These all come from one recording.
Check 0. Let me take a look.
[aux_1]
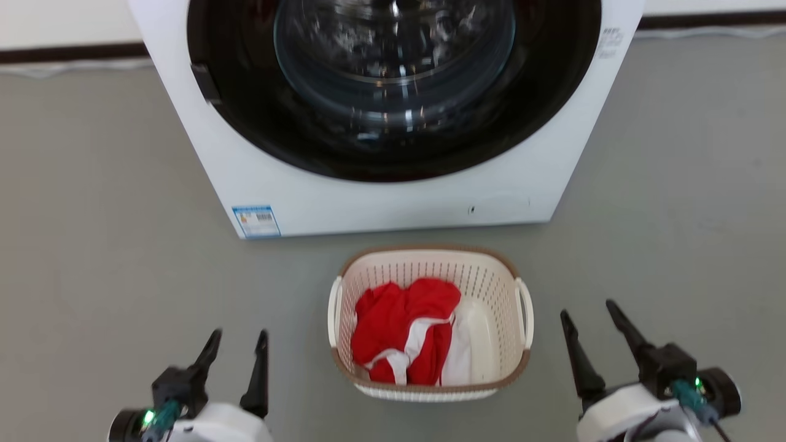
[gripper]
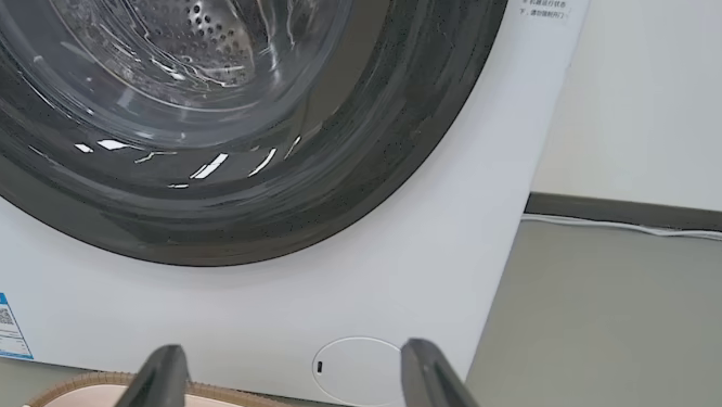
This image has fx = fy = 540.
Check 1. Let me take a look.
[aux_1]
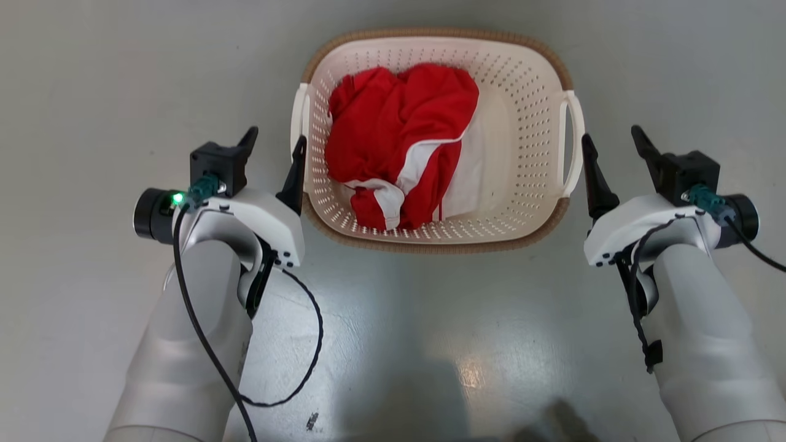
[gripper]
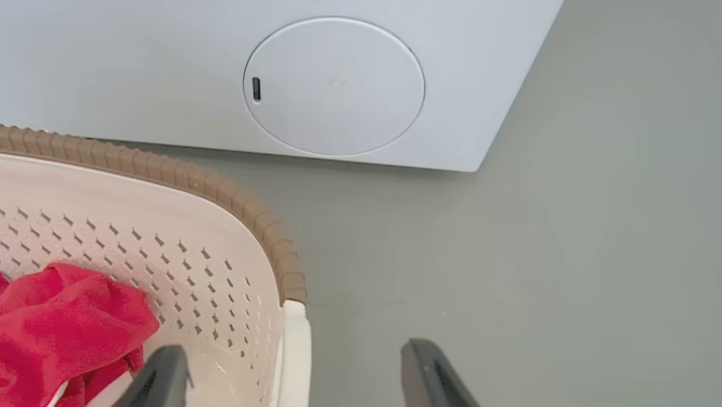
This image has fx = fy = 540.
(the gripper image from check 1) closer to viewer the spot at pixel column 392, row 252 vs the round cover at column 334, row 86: The round cover at column 334, row 86.
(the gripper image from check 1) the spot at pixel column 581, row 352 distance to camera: 36.2 cm.
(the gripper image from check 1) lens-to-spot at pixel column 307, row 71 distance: 29.1 cm.
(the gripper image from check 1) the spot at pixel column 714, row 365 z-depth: 36.3 cm.
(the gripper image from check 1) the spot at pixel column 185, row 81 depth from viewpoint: 30.2 cm.
